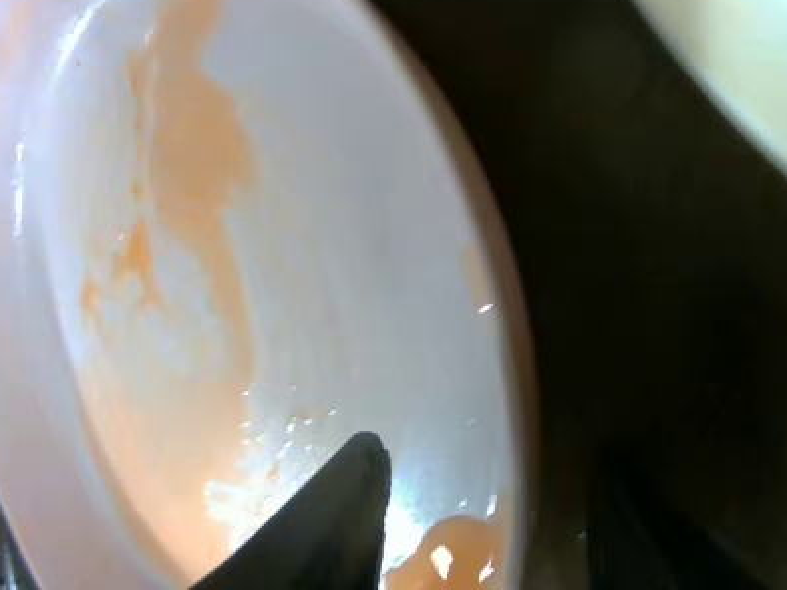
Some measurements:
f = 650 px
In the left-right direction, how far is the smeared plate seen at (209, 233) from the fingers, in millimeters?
58mm to the left.
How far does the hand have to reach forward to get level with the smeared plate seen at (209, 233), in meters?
0.051m.
